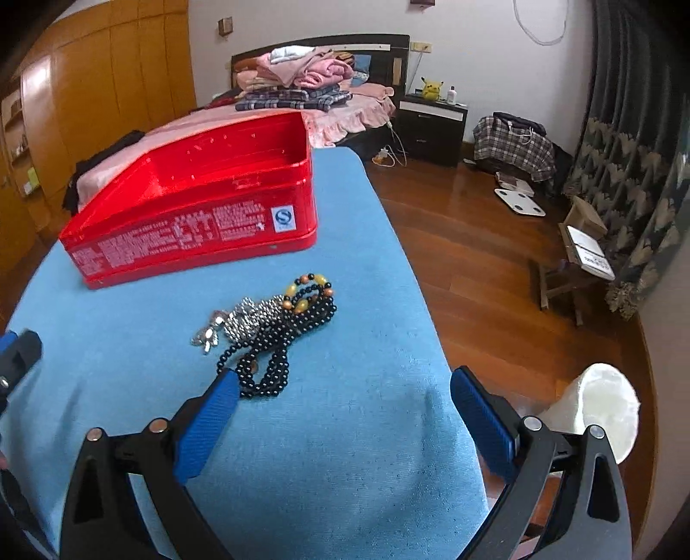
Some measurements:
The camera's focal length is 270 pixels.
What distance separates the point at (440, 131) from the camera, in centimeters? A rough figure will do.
147 cm.
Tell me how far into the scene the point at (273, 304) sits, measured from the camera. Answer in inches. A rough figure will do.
6 in.
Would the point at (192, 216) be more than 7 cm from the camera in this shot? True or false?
True.
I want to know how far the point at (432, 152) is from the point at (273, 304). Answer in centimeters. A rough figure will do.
189 cm.
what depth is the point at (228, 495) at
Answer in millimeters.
85 mm.
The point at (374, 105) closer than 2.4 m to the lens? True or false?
True.
